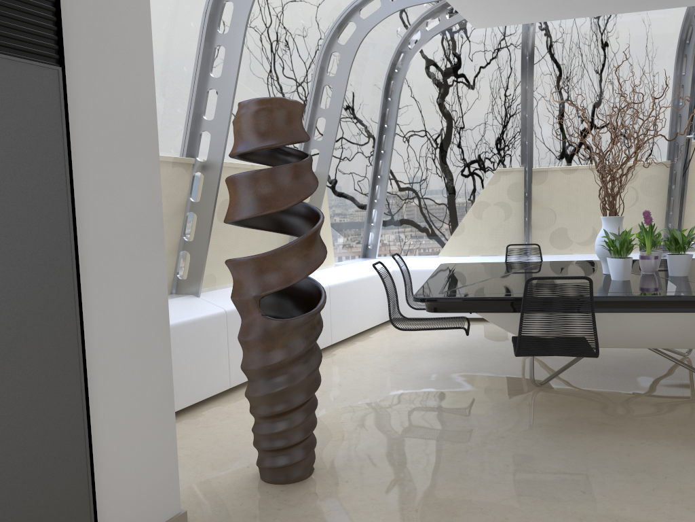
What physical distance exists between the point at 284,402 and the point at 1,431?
4.11 feet

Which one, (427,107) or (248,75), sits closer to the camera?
(248,75)

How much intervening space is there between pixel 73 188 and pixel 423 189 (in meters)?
5.54

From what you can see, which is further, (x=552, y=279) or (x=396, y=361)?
(x=396, y=361)

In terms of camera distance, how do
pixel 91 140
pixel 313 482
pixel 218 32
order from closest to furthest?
pixel 91 140 < pixel 313 482 < pixel 218 32

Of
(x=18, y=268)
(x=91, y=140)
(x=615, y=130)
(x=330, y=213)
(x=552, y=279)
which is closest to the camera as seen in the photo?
(x=18, y=268)

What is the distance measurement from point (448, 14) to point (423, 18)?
0.25 metres

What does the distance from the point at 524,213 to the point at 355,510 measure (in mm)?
5175

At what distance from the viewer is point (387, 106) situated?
690cm

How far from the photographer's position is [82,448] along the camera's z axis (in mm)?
2082

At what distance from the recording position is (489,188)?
7014mm

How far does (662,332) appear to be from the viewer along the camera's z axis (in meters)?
3.81

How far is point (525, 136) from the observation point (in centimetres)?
676

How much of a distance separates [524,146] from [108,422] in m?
5.74

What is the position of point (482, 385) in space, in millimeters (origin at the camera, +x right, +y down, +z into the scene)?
(984, 909, 4394)

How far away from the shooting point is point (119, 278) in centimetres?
225

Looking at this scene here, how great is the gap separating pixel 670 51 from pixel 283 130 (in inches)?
205

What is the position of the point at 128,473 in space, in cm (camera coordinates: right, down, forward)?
(-83, 81, 229)

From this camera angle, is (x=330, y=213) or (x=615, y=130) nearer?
(x=615, y=130)

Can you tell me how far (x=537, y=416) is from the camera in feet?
12.2

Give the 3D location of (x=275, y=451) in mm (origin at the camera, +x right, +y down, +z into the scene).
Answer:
(-345, 908, 2869)

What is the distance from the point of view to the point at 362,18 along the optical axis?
5352 mm

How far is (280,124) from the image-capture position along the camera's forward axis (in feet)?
9.02
